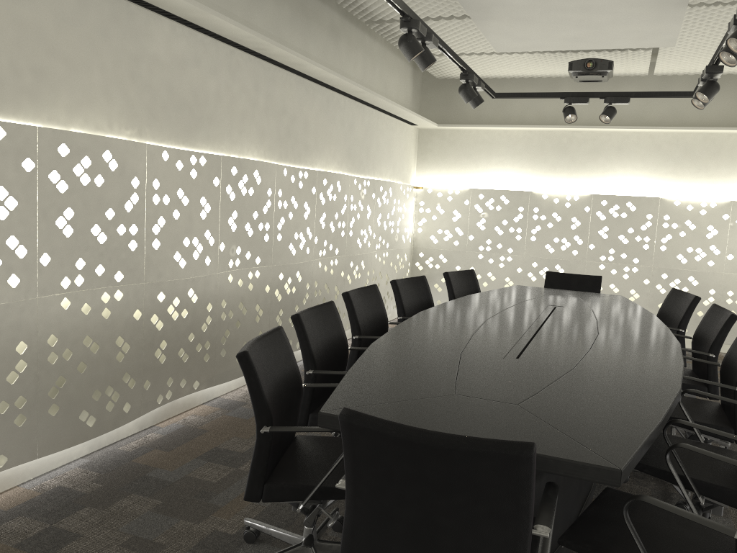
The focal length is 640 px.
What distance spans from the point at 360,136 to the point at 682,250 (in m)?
3.16

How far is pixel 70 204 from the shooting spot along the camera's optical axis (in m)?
2.58

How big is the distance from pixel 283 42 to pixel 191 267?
5.56ft

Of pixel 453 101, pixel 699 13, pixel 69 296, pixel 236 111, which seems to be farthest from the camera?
pixel 453 101

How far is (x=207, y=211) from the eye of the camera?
11.6 ft

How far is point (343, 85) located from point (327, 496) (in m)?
3.38

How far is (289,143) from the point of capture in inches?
170

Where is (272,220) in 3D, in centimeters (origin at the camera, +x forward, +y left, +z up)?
(408, 61, 36)

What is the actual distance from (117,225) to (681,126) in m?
5.24

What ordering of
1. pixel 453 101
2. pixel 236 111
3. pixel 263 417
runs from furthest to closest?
1. pixel 453 101
2. pixel 236 111
3. pixel 263 417

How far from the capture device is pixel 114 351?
2.89 metres

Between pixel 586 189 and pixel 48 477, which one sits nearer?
pixel 48 477

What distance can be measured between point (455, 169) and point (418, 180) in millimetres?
427

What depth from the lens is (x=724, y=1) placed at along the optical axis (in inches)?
147

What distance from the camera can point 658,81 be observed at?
600 cm

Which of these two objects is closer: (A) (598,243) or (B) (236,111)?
(B) (236,111)

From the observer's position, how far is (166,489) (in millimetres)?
2574

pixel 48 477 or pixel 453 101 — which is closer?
pixel 48 477

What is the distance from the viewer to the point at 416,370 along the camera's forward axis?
211 centimetres

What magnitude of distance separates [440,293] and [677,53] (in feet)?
10.3

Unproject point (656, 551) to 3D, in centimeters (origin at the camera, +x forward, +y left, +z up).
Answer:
(157, -71, -68)

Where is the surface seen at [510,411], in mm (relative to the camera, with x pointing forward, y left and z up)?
(1739, -387, -368)

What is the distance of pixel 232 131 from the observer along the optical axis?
145 inches
